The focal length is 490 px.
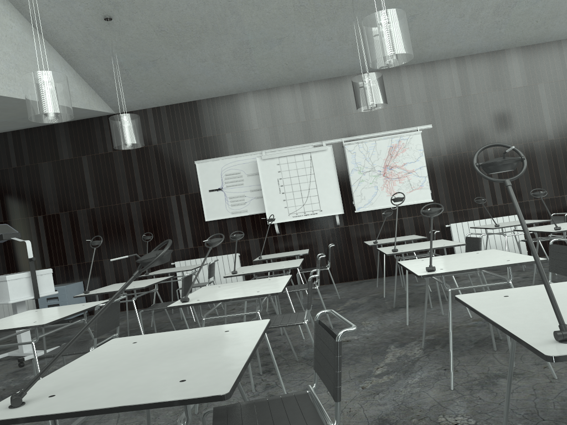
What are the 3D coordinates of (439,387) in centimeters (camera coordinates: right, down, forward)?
(89, 100, 282)

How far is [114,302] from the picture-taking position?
3.50 meters

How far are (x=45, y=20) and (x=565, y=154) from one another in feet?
24.7

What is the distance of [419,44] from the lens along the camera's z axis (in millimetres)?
7313

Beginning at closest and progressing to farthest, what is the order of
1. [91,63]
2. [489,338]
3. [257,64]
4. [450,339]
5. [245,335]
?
[245,335] → [450,339] → [489,338] → [91,63] → [257,64]

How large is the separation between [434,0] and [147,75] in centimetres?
416

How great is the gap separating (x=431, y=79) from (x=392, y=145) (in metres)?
1.26

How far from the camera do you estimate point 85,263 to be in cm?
813

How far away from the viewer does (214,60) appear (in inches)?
280

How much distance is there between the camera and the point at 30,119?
14.0 ft

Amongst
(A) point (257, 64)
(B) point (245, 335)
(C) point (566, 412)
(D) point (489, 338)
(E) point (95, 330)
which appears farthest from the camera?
(A) point (257, 64)

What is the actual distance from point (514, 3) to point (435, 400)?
19.9 feet

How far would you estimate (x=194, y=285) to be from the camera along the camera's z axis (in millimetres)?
6510

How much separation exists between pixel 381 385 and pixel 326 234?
486 cm

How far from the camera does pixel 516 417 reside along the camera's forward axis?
90.8 inches

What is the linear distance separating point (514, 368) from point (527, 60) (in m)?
6.22

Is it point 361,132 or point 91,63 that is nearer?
point 91,63

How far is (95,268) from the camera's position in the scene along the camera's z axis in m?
8.11

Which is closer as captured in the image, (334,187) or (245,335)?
(245,335)

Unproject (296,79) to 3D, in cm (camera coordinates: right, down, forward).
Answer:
(21, -211, 782)

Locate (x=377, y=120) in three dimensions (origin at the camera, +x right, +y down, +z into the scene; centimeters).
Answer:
(148, -146, 777)

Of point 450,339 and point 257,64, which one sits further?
point 257,64

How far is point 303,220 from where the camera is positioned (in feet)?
25.6
